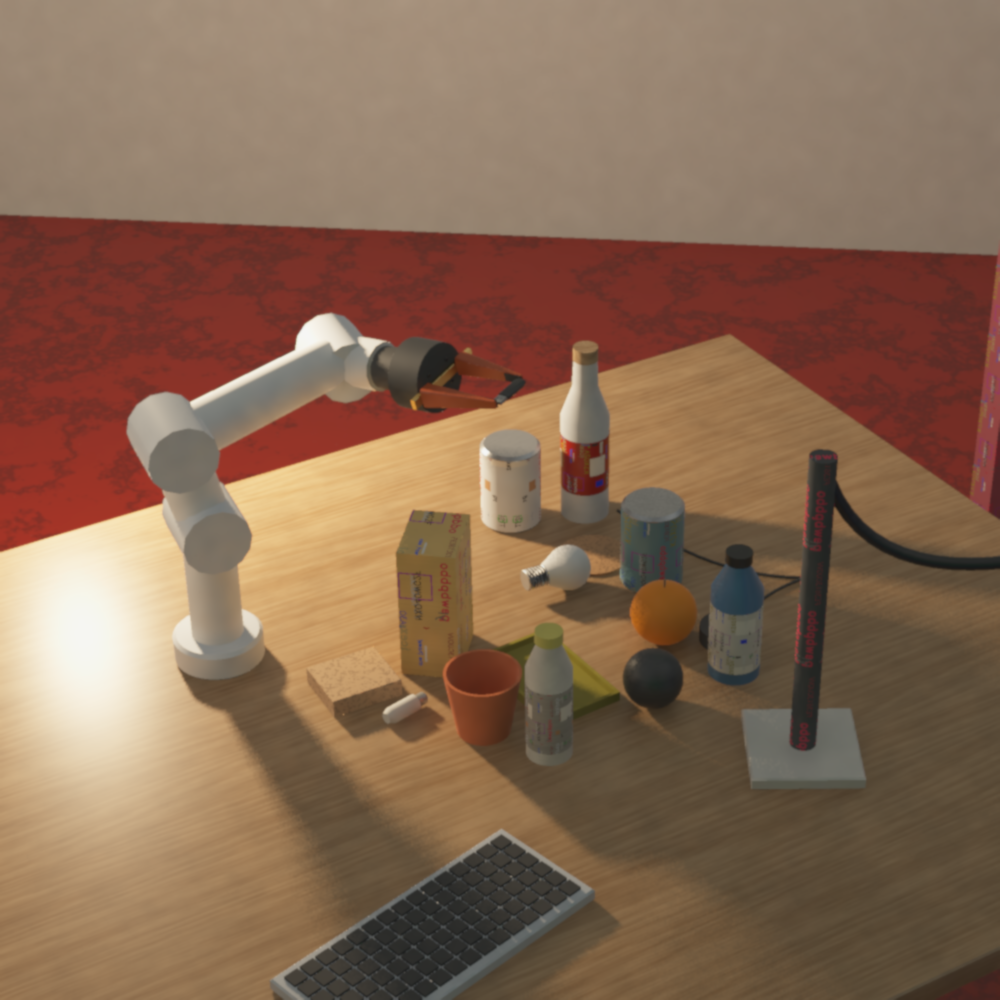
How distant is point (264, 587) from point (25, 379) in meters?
1.863

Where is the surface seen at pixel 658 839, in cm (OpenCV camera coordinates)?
(16.0, 34.3, 221.8)

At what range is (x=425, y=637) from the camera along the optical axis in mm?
2428

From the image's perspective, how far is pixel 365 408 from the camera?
420.4 cm

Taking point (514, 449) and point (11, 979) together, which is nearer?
point (11, 979)

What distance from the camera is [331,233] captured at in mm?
4870

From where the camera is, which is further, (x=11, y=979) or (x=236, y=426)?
(x=236, y=426)

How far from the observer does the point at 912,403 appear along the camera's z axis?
4188 millimetres

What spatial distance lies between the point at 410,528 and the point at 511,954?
53.4 cm

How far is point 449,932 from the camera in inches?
82.08

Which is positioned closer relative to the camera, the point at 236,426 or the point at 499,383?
the point at 236,426

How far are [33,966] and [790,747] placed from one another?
0.804m

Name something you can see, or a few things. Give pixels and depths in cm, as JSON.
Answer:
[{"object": "bottle", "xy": [736, 619], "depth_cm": 238.6}, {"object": "plug", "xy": [405, 708], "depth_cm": 238.3}]

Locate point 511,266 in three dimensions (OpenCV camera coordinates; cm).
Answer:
(2.5, -50.1, 471.5)

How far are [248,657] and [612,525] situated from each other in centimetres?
51.4

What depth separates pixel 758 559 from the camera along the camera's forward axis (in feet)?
8.680

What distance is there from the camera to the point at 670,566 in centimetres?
256.3

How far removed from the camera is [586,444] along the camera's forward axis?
265.9cm
